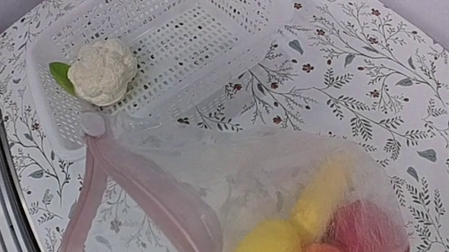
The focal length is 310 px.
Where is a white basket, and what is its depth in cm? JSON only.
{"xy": [199, 19], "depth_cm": 51.3}
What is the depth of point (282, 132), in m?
0.390
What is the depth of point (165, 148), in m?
0.403
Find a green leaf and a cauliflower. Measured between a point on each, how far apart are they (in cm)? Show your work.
Green leaf: at (59, 69), depth ≈ 43.4 cm
Cauliflower: at (103, 69), depth ≈ 41.2 cm
Difference across the image ≈ 8.3 cm
Depth difference = 43.4 − 41.2 = 2.2 cm
Total distance = √(difference across the image² + depth difference²) = √(8.3² + 2.2²) = 8.6 cm
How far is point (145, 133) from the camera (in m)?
0.418
